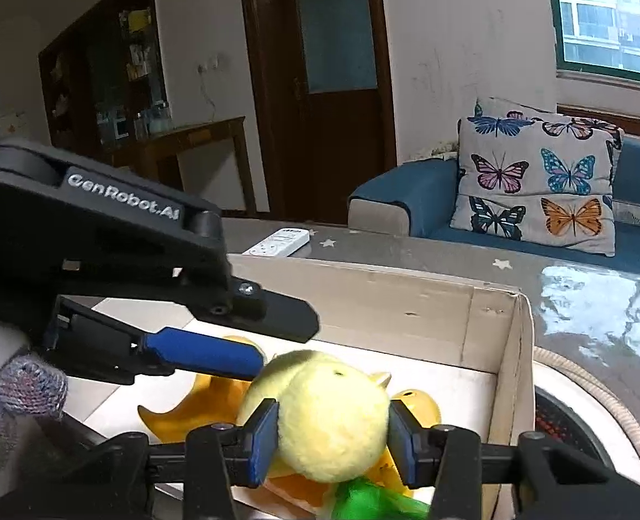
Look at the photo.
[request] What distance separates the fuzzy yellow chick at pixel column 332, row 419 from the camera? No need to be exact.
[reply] 5 in
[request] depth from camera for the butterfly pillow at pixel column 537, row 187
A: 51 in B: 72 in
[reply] A
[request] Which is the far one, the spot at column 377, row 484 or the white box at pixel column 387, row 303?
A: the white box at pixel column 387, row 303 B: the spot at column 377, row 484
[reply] A
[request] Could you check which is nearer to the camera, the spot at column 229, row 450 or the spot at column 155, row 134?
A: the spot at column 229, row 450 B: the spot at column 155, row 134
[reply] A
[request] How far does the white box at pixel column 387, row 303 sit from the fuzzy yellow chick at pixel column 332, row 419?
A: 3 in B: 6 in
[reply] B
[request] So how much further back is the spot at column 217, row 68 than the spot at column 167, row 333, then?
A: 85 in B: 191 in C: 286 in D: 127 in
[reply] A
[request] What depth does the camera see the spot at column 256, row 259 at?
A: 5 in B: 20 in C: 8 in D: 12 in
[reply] D
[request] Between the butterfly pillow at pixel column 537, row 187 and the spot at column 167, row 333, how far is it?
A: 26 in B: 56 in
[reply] B
